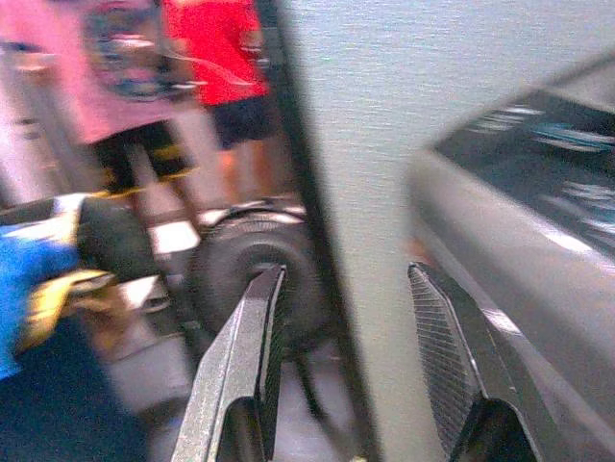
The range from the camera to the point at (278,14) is 394mm.
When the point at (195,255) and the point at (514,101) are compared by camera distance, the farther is the point at (195,255).
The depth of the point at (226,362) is 73mm.
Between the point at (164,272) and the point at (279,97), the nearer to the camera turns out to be the point at (279,97).
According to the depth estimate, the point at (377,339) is 584mm from the camera.
